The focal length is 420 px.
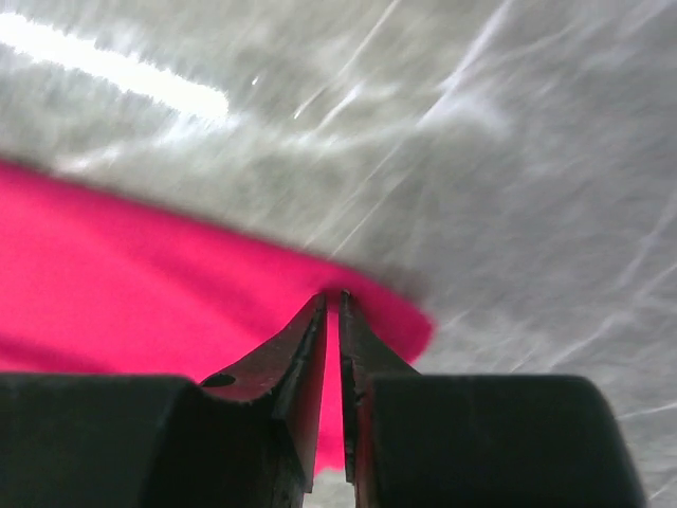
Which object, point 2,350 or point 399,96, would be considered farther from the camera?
point 2,350

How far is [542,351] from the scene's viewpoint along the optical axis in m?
0.165

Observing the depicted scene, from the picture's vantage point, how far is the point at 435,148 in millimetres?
119

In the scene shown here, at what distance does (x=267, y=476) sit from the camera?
0.233ft

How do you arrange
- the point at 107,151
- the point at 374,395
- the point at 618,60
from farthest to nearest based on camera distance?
the point at 107,151 → the point at 618,60 → the point at 374,395

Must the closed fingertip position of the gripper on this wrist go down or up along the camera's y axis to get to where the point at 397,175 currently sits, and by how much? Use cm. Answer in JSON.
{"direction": "up", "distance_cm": 4.1}

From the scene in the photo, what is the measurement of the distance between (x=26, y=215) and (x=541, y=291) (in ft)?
0.602

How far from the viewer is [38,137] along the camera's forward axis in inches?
4.97

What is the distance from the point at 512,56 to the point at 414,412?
99mm

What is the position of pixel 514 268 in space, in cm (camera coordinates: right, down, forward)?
(5.7, 0.6, 14.1)

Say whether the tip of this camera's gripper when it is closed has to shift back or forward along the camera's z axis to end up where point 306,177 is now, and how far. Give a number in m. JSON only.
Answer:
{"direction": "back", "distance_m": 0.022}

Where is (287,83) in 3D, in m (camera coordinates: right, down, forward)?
(-0.016, -0.045, 0.111)

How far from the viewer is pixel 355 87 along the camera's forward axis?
0.110 m

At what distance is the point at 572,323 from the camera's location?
0.154m

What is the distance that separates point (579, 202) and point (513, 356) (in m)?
0.071

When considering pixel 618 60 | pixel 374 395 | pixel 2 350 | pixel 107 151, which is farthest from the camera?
pixel 2 350

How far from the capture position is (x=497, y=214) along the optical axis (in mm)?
130

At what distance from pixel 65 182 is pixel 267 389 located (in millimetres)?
112

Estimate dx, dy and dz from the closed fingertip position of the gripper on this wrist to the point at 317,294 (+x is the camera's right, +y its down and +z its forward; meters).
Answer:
(-0.005, -0.003, 0.000)

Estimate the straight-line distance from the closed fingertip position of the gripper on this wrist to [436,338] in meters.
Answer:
0.046

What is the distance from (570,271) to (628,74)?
6.3 centimetres

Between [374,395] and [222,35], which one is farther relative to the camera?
[222,35]

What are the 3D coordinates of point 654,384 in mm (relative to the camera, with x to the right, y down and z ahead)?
(128, 55, 171)

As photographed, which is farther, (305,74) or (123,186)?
(123,186)

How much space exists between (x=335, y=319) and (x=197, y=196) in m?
0.070

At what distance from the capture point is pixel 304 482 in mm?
110

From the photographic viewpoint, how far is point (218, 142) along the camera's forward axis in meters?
0.123
